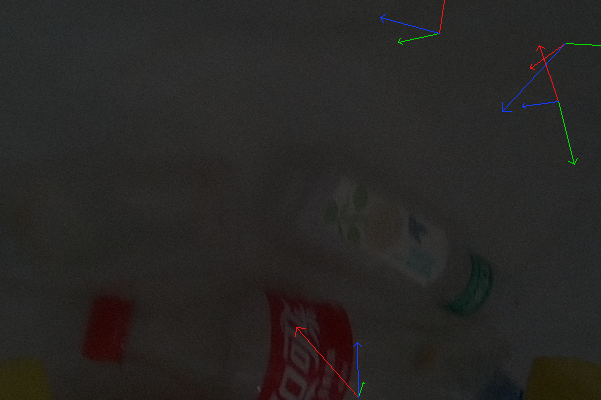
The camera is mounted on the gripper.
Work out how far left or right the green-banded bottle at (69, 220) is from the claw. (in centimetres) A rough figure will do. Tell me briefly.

Roughly 11 cm to the left.

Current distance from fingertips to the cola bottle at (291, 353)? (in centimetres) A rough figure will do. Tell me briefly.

Close to 16 cm.

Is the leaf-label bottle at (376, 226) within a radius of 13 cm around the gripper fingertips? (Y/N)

N

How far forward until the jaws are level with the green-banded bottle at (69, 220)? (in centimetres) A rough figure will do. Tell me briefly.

16 cm ahead.

